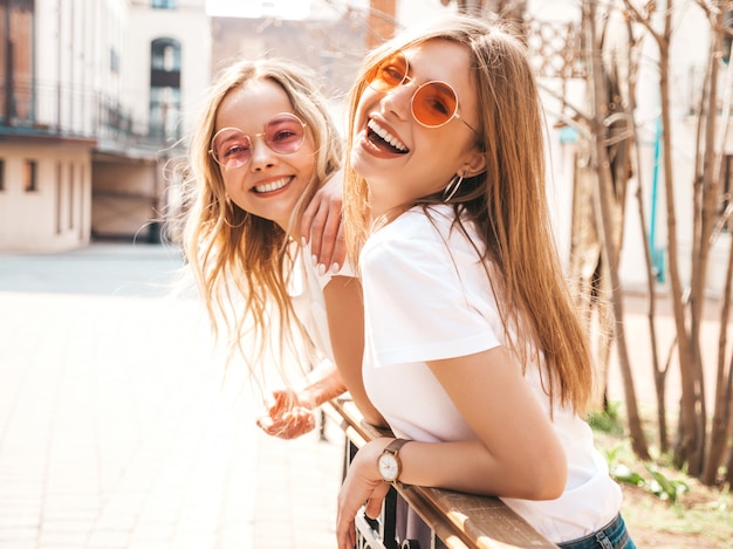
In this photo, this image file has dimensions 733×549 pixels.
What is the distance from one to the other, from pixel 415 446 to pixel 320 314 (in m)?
0.67

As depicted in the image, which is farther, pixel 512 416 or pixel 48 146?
pixel 48 146

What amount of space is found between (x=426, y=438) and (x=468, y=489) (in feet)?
0.42

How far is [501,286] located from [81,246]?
29.5 meters

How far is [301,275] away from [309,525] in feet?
8.30

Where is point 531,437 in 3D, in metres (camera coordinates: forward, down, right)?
(1.36, 0.24, 0.25)

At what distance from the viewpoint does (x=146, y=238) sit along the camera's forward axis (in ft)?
111

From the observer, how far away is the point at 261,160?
7.04ft

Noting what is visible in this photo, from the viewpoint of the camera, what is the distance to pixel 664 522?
451cm

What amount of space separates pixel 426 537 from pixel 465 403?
18.2 inches

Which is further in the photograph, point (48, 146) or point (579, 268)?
point (48, 146)

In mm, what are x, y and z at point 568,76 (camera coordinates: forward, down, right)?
(6480, -1408, 1437)

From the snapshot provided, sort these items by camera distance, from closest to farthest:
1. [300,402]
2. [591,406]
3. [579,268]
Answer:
[591,406], [300,402], [579,268]

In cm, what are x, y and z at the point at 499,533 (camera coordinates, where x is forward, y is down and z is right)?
(128, 36, 19)

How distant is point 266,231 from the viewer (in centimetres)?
244

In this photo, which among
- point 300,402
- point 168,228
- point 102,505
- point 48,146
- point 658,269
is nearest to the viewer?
point 300,402

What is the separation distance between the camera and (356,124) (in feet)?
5.52

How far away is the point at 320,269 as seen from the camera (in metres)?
1.93

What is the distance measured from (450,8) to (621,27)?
70.8 inches

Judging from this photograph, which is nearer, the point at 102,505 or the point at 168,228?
the point at 168,228

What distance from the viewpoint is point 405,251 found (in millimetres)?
1382

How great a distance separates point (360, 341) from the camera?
1849mm

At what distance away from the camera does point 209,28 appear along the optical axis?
3891 cm
